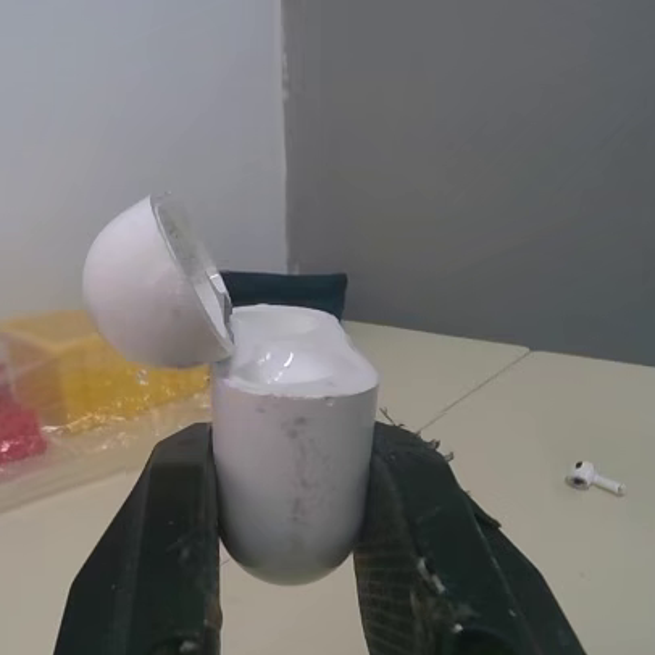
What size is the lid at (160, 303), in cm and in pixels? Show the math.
Real span ≈ 1.9 cm
Opposite edges: (113, 221), (196, 365)
Apparent span = sqrt((196 - 113)^2 + (365 - 221)^2) = 166 px
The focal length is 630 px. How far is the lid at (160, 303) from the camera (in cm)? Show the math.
Distance from the camera = focal length * real span / apparent span = 630 * 1.9 / 166 = 7.2 cm
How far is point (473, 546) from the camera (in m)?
0.064
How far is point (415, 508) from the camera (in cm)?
6.8
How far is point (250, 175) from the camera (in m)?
0.846
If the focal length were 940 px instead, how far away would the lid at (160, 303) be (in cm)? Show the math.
Distance from the camera = focal length * real span / apparent span = 940 * 1.9 / 166 = 10.8 cm
